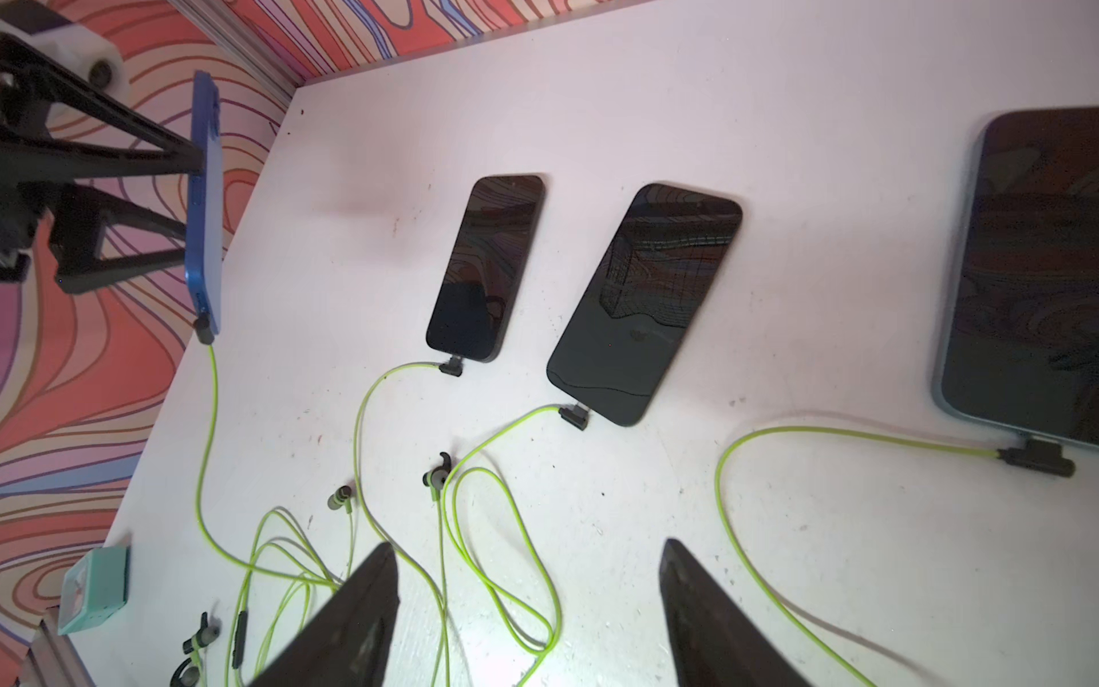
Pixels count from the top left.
Longest visible extent of the phone at column 650, row 282?
15.1 cm.
Please tell me whether the phone at column 650, row 282 or the small teal box at column 93, row 585 is farther from the camera.
The small teal box.
width of the phone at column 650, row 282?
7.1 cm.
Distance, the phone at column 650, row 282 to the small teal box at column 93, row 585?
60.6 cm.
